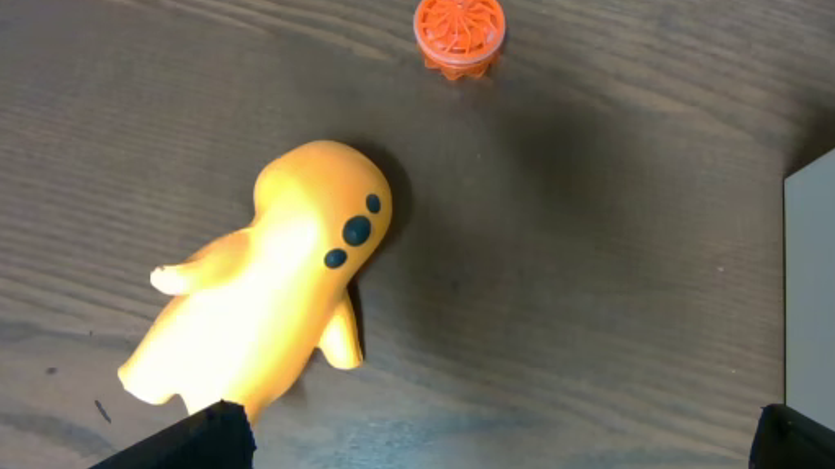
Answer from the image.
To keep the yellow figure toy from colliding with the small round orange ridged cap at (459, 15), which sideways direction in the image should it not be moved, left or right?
right
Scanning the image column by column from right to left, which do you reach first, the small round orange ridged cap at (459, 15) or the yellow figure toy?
the small round orange ridged cap
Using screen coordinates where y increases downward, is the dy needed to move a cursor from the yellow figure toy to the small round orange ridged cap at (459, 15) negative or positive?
negative
